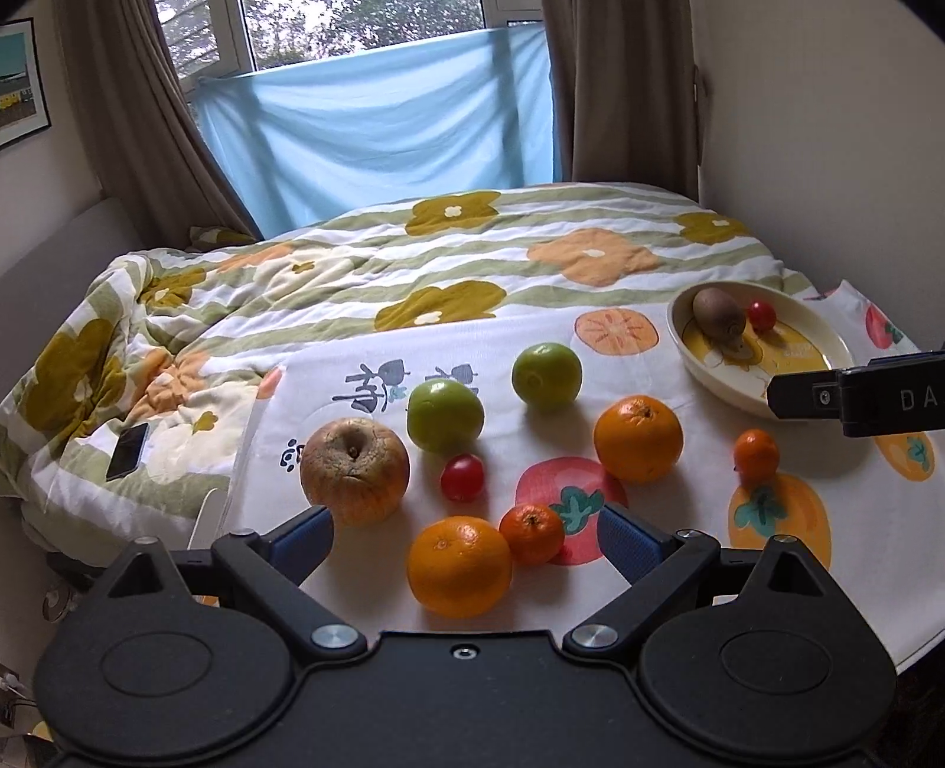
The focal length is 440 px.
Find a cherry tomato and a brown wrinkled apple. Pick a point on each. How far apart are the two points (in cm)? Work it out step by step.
Cherry tomato: pixel (462, 476), depth: about 28.1 cm
Brown wrinkled apple: pixel (355, 470), depth: about 24.9 cm
Difference in the image plane: about 6.3 cm
Depth difference = 28.1 - 24.9 = 3.2 cm
Straight-line distance = sqrt(difference in the image plane^2 + depth difference^2) = sqrt(6.3^2 + 3.2^2) = 7.1 cm
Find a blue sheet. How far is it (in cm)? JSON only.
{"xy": [378, 124], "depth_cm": 131.2}
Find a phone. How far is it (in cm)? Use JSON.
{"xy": [127, 451], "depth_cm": 64.0}
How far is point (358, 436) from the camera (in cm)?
26.8
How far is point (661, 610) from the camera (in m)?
0.068
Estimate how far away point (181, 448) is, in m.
0.631
